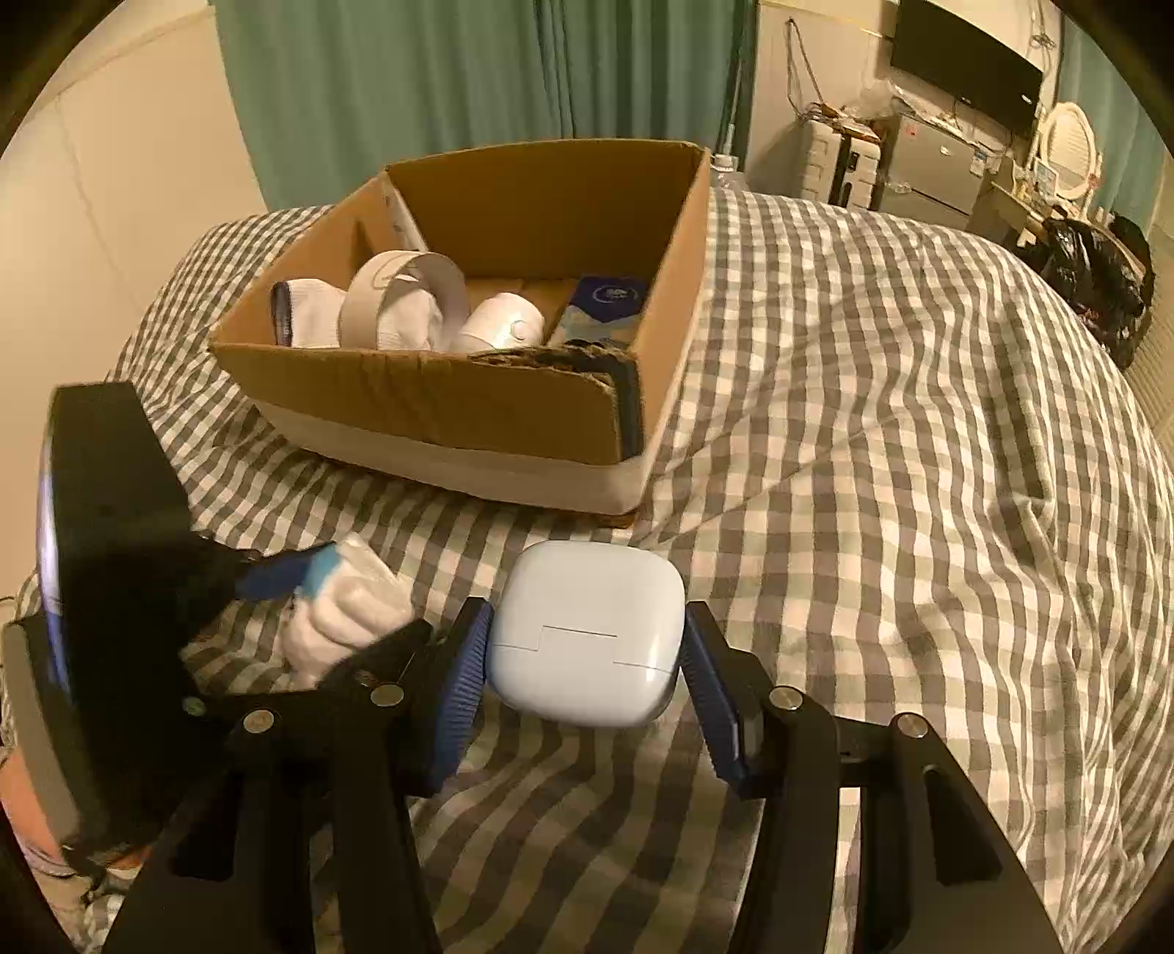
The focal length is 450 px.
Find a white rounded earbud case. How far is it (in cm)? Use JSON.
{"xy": [587, 631], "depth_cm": 10.0}
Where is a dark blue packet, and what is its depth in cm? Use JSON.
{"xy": [605, 304], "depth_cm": 25.1}
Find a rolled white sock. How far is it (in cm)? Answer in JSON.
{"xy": [308, 312], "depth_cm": 20.0}
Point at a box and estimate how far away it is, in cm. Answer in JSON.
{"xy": [469, 411], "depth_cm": 14.7}
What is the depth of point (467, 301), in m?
0.258
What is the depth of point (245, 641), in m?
0.180
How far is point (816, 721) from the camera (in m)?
0.065
